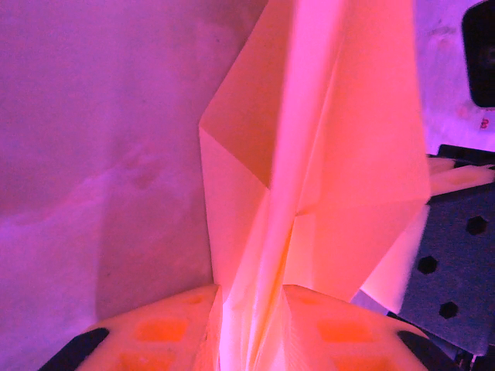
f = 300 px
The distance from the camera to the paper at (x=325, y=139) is 9.1 centimetres.
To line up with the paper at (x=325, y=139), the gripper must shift right.
